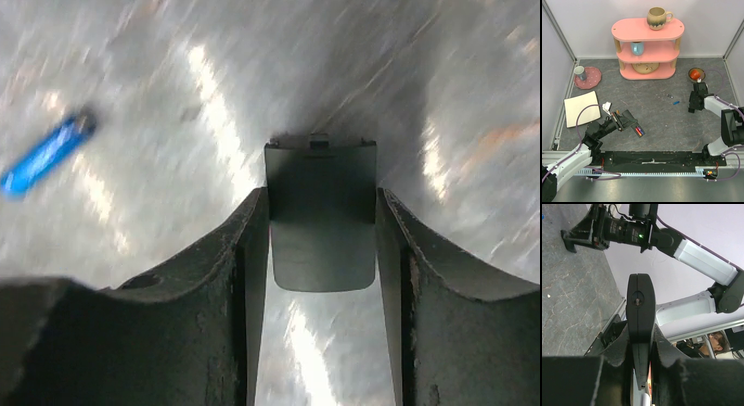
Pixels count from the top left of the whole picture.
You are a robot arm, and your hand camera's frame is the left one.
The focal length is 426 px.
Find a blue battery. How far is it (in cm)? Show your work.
Position in the image: (45, 152)
Opposite edges: (2, 192), (94, 114)
Apparent span = sqrt((94 - 2)^2 + (192 - 114)^2) = 121 px
Physical span ≈ 4.5 cm
Distance from the camera = focal length * physical span / apparent span = 426 * 4.5 / 121 = 15.8 cm
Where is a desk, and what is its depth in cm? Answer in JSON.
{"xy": [526, 48], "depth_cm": 13.2}
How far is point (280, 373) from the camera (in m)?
0.191
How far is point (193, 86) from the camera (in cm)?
14.4
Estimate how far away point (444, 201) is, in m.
0.154
